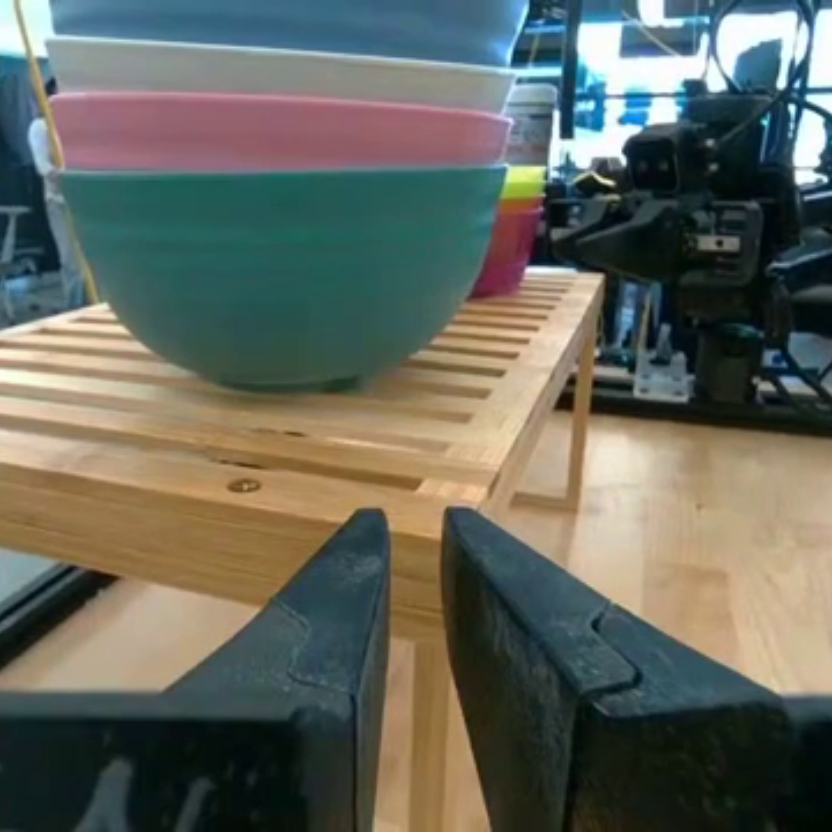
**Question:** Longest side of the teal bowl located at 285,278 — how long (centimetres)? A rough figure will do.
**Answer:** 11 centimetres

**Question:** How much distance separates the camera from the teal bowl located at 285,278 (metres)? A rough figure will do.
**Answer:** 0.20 metres

